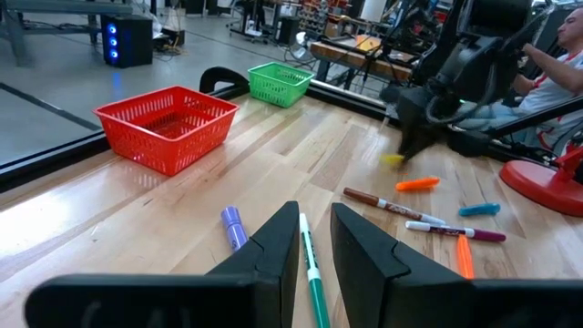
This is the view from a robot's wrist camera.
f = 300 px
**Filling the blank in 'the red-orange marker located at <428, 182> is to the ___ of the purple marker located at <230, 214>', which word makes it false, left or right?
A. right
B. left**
B. left

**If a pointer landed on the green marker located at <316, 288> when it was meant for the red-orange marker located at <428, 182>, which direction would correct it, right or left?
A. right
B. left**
A. right

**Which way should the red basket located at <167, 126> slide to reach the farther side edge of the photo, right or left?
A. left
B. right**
B. right

